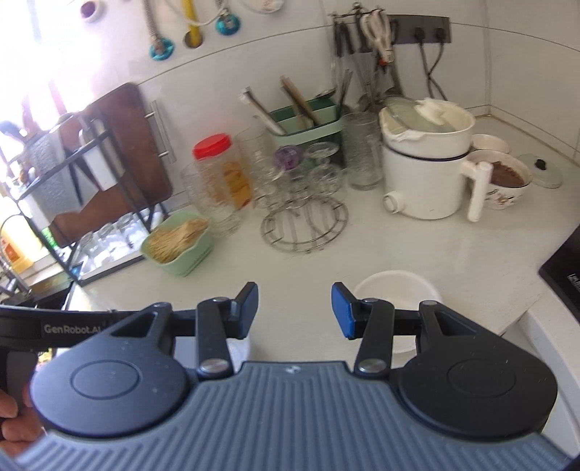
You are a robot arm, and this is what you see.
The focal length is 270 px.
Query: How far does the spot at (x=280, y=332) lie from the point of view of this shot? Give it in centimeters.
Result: The spot at (x=280, y=332) sits about 35.7 cm away.
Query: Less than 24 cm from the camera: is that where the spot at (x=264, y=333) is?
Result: no
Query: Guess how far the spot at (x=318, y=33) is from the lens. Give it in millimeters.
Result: Its depth is about 520 mm.
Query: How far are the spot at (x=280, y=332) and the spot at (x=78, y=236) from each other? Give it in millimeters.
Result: Somewhere around 587 mm.
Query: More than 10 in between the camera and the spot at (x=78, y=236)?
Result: yes
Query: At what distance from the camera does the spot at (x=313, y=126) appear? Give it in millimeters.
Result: About 554 mm from the camera.
